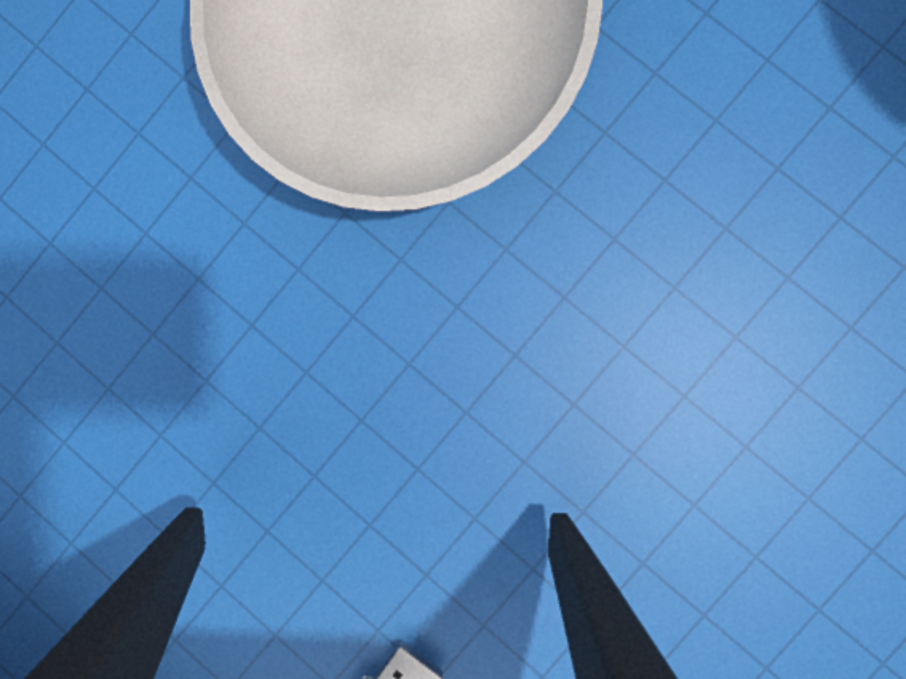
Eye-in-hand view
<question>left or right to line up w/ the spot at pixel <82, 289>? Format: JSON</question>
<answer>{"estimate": "left"}</answer>
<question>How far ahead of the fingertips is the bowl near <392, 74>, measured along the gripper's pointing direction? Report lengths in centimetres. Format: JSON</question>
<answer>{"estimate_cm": 4.5}</answer>
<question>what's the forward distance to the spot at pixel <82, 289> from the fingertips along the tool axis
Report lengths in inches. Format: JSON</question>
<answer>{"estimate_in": 1.4}</answer>
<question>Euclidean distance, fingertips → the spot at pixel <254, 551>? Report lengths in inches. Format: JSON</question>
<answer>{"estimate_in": 1.4}</answer>
